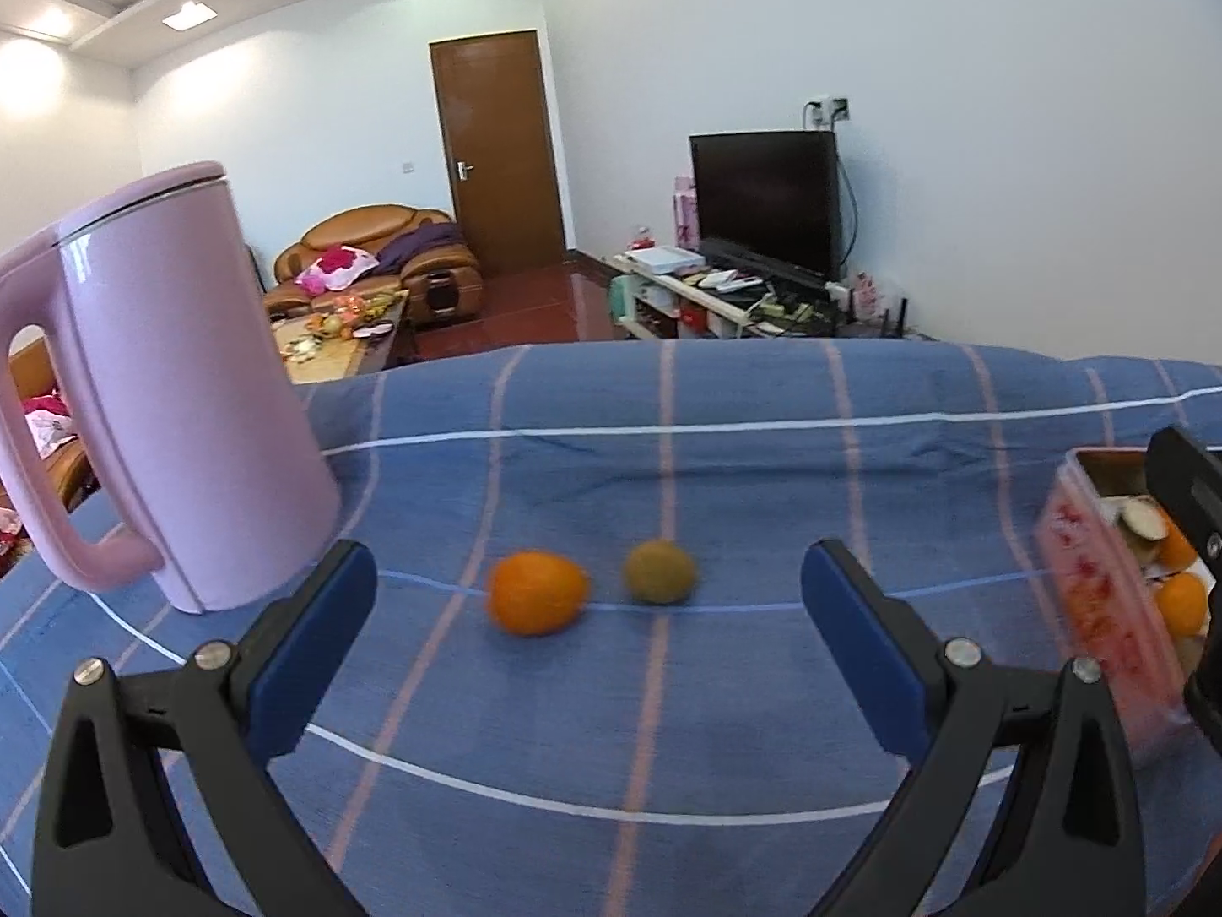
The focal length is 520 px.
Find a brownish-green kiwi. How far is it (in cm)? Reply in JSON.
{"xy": [658, 572], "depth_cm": 19.7}
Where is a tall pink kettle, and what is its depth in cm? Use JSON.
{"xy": [171, 403], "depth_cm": 17.6}
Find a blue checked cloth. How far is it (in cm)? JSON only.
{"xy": [686, 732], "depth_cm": 14.6}
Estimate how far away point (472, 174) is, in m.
3.786
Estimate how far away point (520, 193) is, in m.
3.969
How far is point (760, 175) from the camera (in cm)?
151.2
